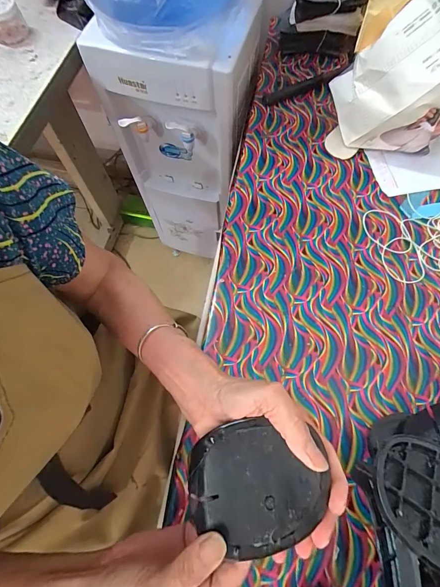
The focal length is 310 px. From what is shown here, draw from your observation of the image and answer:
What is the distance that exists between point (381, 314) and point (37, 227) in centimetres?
42.4

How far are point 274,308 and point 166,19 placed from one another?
1.505ft

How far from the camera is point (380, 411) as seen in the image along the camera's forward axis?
1.293 feet

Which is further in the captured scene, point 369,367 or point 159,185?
point 159,185

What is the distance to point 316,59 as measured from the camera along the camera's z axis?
0.62 m

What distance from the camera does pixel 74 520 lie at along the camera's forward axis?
1.419 ft

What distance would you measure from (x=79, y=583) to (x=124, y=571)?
0.151 feet

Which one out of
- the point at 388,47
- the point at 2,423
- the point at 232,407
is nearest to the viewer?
the point at 2,423

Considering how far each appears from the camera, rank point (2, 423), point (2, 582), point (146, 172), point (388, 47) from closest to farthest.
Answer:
1. point (2, 423)
2. point (2, 582)
3. point (388, 47)
4. point (146, 172)

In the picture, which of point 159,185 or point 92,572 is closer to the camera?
point 92,572

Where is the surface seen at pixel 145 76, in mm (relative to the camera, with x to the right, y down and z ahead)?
(-132, -388, 525)

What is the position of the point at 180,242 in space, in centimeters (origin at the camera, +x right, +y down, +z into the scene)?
(-14.1, -19.3, 113.8)

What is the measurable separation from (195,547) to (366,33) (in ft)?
2.71

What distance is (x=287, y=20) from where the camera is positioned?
59.7cm

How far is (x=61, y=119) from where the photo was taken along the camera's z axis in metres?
0.75

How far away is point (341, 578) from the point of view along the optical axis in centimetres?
34.2

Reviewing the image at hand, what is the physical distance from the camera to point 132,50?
49.0cm

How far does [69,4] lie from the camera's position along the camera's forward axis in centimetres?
60.0

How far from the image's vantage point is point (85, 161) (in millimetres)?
952

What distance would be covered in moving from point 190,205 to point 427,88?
613 mm

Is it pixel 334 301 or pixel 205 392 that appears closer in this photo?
pixel 205 392

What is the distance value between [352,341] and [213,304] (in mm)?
195

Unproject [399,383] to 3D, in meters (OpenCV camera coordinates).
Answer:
(0.229, 0.112, 0.403)
